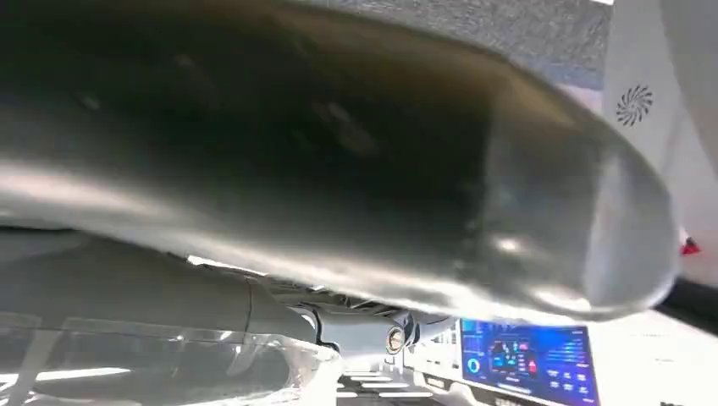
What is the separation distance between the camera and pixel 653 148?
773 millimetres

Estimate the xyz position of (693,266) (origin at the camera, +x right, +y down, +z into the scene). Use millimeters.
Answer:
(627, 115, 683)

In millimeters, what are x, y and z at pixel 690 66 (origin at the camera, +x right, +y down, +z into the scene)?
(699, -294, 767)

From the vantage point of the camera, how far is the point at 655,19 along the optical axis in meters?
0.807

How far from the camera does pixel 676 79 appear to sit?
2.440 ft

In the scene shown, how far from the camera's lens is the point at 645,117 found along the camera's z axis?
79.9 cm

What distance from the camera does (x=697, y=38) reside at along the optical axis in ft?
2.635

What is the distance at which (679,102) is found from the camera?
0.731 meters

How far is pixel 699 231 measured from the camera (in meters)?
0.673

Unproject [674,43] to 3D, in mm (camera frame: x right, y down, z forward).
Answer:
(677, -348, 781)

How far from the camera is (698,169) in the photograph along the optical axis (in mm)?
682

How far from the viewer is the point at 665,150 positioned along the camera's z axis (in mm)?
745
